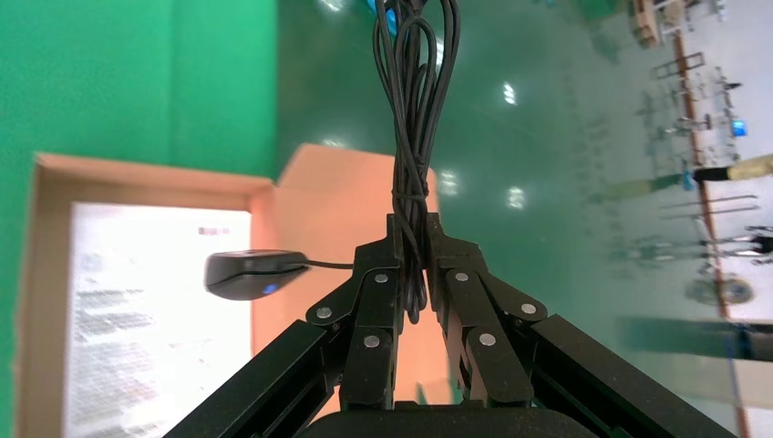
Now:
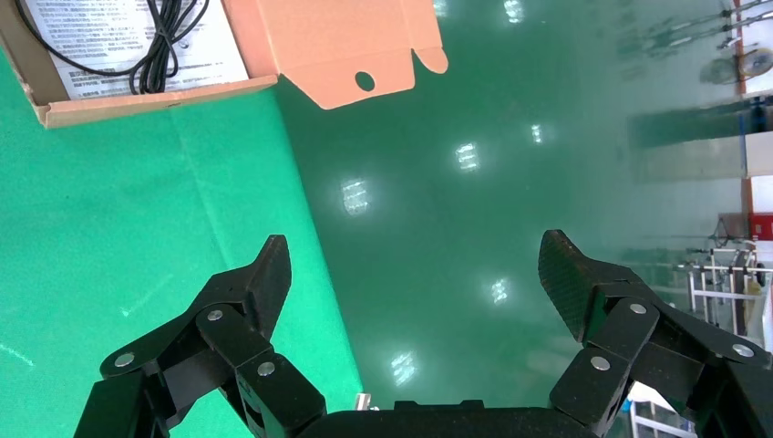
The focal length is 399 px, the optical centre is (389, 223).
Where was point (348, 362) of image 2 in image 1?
out of view
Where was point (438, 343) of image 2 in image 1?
out of view
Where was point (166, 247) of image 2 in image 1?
out of view
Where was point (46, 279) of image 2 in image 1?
out of view
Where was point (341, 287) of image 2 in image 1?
out of view
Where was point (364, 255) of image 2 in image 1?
out of view
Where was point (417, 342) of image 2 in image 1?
out of view
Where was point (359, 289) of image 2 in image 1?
out of view
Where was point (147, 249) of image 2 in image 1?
out of view
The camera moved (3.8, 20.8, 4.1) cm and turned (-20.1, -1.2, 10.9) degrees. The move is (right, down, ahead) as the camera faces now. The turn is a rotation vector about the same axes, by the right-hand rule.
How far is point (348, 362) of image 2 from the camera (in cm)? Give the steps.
In image 1: out of view, so can't triangulate
Estimated depth ≈ 48.7 cm
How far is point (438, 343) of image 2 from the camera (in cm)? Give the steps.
In image 1: out of view, so can't triangulate
Estimated depth ≈ 60.5 cm
